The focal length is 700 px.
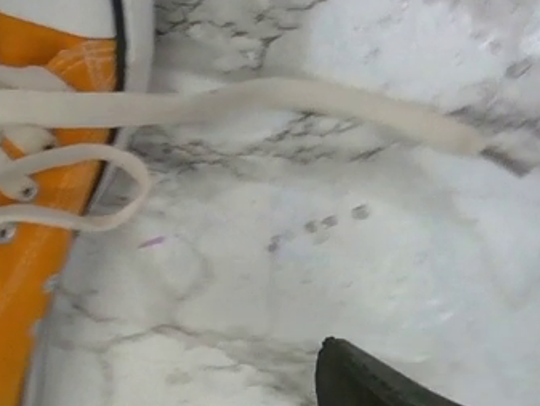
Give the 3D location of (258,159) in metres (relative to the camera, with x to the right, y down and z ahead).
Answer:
(-0.006, -0.016, 0.275)

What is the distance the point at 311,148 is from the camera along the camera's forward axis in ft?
0.896

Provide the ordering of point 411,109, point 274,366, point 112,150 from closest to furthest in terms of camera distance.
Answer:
point 112,150 < point 411,109 < point 274,366

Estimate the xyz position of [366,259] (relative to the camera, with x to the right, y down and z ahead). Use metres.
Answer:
(0.036, 0.022, 0.282)

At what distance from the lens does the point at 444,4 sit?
25.9cm

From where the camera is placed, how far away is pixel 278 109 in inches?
10.65

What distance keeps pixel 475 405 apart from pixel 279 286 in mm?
92

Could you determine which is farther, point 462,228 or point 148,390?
point 148,390

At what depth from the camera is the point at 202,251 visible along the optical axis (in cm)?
28.5

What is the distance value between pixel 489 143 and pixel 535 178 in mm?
21

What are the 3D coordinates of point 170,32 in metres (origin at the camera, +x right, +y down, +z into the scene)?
(-0.039, -0.064, 0.267)

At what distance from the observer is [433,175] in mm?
273

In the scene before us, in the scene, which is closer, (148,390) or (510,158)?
(510,158)

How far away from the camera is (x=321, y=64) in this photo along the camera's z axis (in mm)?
266

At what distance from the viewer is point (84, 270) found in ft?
0.956

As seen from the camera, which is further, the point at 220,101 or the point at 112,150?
the point at 220,101

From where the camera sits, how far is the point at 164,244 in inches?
11.26

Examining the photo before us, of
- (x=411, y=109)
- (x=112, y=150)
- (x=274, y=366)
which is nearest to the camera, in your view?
(x=112, y=150)

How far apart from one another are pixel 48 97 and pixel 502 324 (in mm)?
190

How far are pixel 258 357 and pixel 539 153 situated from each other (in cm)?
13.1

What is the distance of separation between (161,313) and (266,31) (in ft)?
0.400

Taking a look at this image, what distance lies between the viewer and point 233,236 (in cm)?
28.3
